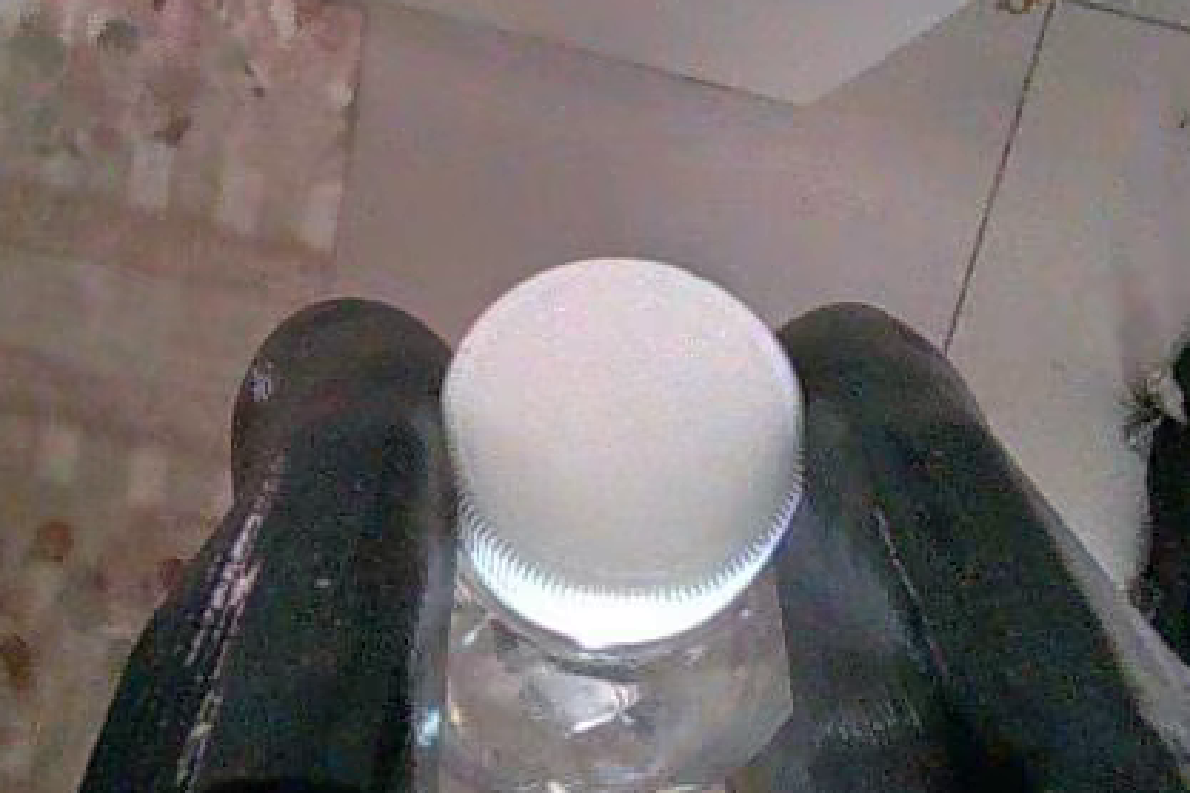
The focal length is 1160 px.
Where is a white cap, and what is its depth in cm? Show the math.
Position in the image: (623, 412)
Edges: (606, 261), (648, 638)
Size in pixels = √((648 - 606)² + (638 - 261)²) = 379 px
Real size ≈ 2.8 cm
Depth = focal length × real size / size in pixels = 1160 × 2.8 / 379 = 8.6 cm
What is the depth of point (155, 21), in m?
0.635
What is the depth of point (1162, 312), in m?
0.604
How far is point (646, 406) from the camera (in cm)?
8.6
